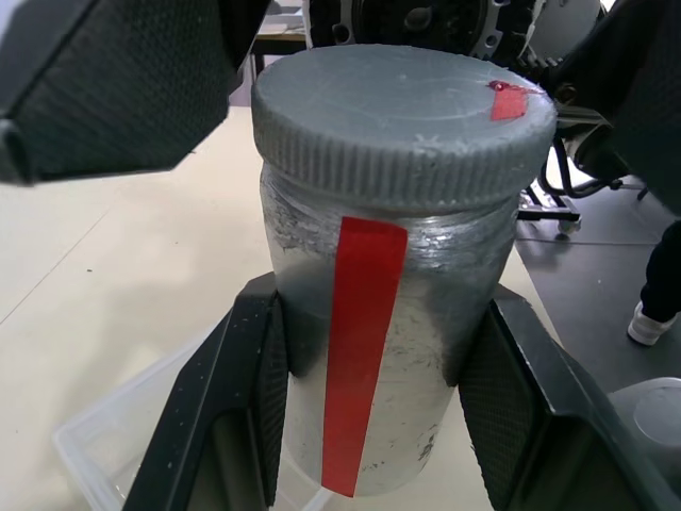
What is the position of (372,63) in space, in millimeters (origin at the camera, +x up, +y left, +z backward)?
(35, -6, -75)

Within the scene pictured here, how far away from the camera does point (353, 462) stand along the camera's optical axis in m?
0.091

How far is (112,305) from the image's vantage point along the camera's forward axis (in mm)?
337

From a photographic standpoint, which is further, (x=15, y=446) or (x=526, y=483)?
(x=15, y=446)

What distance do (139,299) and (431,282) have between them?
1.090 feet

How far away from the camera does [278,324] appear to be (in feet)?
0.250

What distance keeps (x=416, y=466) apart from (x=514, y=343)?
5.0 cm

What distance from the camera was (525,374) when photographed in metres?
0.062

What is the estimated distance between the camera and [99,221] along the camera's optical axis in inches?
17.19

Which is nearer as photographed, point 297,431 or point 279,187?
point 279,187

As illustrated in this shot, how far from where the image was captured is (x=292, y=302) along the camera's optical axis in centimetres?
7.4

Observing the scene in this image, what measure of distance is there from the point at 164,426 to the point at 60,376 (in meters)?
0.279

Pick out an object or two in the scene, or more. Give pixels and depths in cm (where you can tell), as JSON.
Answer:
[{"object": "jar", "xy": [366, 350], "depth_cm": 7.0}, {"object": "box", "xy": [127, 435]}]

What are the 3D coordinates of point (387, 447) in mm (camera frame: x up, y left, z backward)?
(-40, -10, -88)

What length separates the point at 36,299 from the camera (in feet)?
1.126

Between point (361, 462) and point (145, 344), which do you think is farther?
point (145, 344)

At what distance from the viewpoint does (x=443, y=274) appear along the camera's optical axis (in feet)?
0.205
